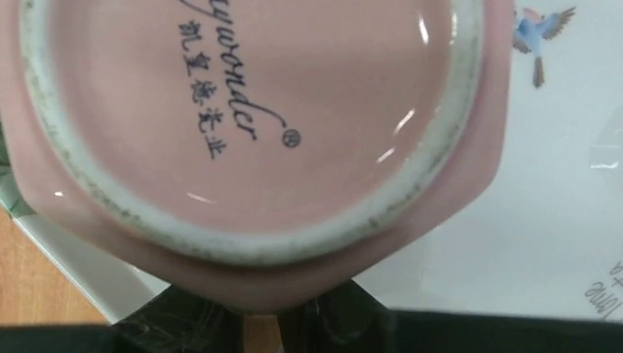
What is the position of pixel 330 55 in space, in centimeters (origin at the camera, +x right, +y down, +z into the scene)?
(0.2, -1.6, 6.5)

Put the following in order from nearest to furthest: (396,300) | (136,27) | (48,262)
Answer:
1. (136,27)
2. (48,262)
3. (396,300)

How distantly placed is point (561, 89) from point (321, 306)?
0.144 meters

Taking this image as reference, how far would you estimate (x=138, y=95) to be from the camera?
63mm

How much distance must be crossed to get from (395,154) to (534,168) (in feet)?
0.458

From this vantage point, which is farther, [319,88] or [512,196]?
[512,196]

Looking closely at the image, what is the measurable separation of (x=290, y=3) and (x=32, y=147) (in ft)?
0.135

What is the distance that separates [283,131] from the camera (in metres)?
0.065

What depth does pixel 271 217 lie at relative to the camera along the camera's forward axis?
6.4cm

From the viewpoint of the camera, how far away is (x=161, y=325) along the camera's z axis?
0.075 meters

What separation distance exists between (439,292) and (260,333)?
103 mm

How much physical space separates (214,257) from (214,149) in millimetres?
15

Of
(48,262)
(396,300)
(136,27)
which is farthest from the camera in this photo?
(396,300)

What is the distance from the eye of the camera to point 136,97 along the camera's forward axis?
0.063 meters

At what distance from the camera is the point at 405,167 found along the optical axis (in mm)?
64

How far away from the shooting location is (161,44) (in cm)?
6.3

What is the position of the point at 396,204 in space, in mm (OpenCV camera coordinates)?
(11, 4, 64)

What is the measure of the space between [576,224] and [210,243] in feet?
0.564

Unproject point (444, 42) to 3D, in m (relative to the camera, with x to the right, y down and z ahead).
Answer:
(0.017, -0.018, 0.065)

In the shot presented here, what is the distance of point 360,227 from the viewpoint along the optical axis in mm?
63

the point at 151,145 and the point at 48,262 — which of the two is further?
the point at 48,262

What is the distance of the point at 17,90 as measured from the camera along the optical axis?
61 mm

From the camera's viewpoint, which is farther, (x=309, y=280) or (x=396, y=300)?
(x=396, y=300)
